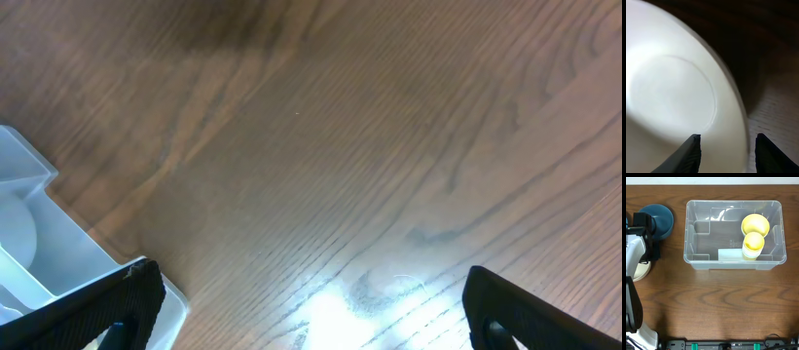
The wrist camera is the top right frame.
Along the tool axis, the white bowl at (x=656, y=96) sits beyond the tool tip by 7.9 cm.
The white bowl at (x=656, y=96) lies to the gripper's left.
